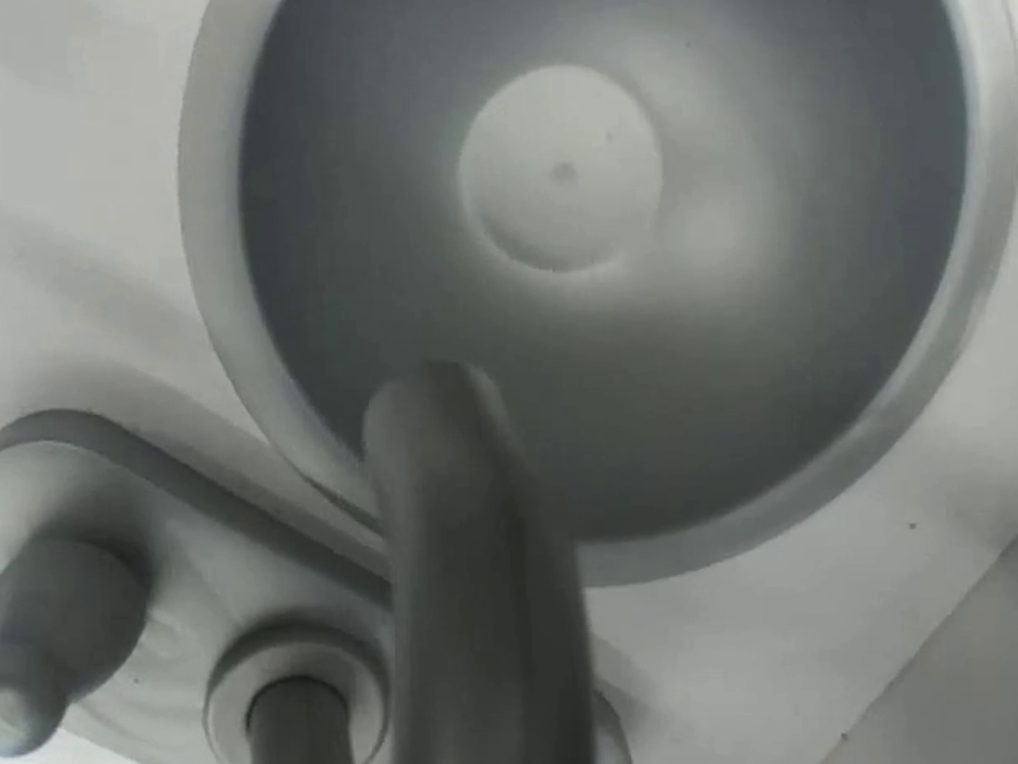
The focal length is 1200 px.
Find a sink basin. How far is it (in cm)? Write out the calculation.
Pixel: (622, 184)
Opposite edges: (192, 276), (990, 276)
Size in pixels = 990 − 192 = 798 px
Real size ≈ 16.5 cm
Depth = focal length × real size ÷ size in pixels = 1200 × 16.5 ÷ 798 = 24.8 cm
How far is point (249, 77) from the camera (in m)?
0.23
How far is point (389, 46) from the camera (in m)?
0.24
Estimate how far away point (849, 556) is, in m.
0.29
